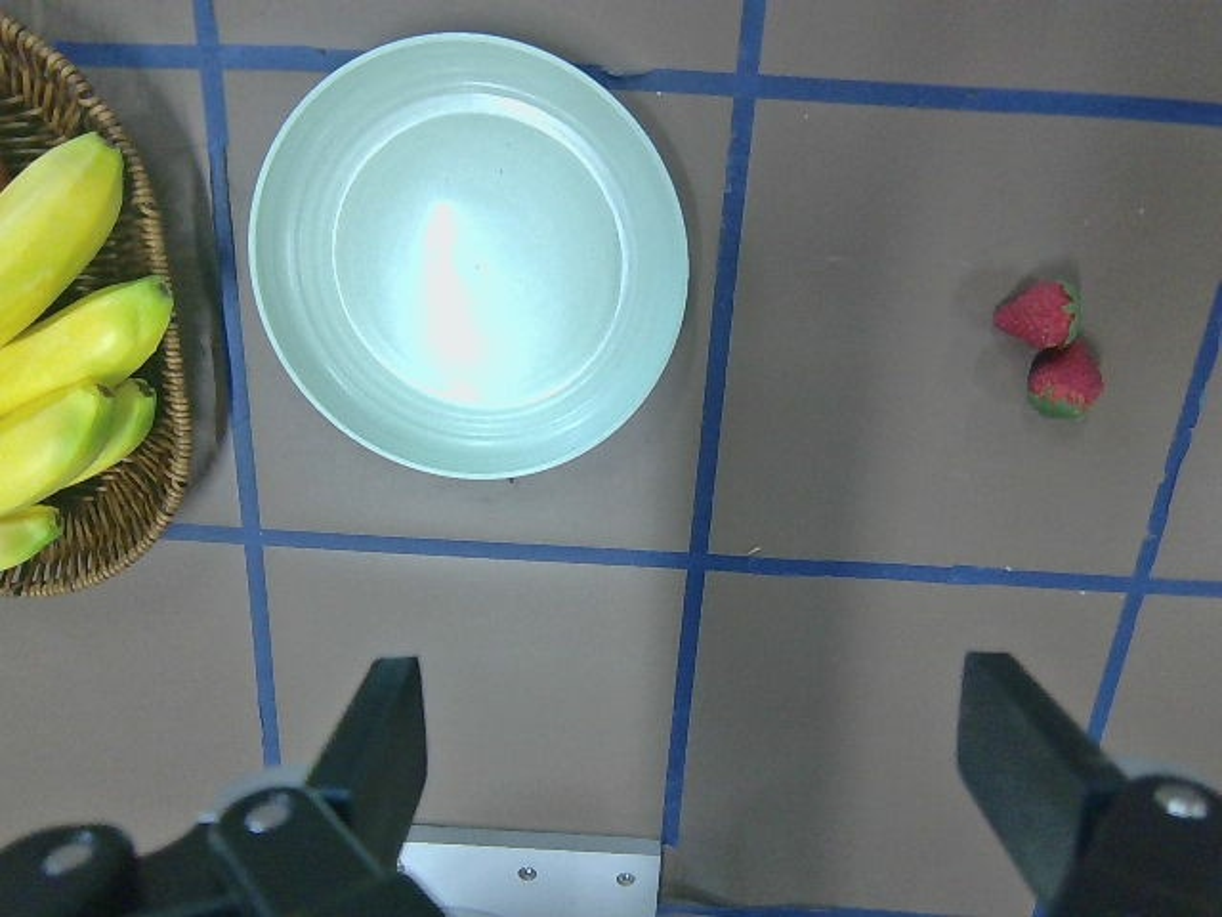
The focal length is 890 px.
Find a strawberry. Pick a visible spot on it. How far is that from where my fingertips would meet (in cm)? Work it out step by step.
Where the fingertips would meet: at (690, 673), depth ≈ 15.9 cm
Strawberry: at (1041, 316), depth ≈ 40.2 cm
Forward = object depth − fingertip depth = 40.2 − 15.9 = 24.3 cm
Right of the fingertips ≈ 17.6 cm
Down from the fingertips ≈ -10.2 cm
Distance = √(forward² + right² + down²) = √(24.3² + 17.6² + (-10.2)²) = 31.7 cm
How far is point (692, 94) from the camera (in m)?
0.395
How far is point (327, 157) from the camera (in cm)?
39.3
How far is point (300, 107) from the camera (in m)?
0.374
